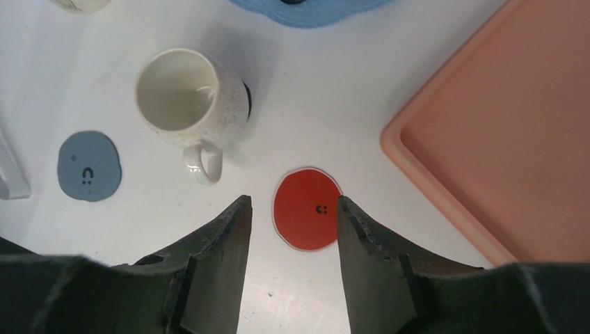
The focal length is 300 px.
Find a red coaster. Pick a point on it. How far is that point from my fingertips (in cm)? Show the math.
Where the fingertips would meet: at (294, 201), depth ≈ 14.9 cm
Red coaster: at (307, 202), depth ≈ 32.3 cm
Forward = object depth - fingertip depth = 32.3 - 14.9 = 17.4 cm
Right of the fingertips ≈ 1.2 cm
Down from the fingertips ≈ 2.1 cm
Straight-line distance = √(forward² + right² + down²) = √(17.4² + 1.2² + 2.1²) = 17.6 cm
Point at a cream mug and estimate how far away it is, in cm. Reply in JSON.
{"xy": [188, 94], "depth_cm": 32.5}
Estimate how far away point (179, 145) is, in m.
0.27
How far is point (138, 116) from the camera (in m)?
0.35
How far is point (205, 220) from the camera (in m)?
0.34
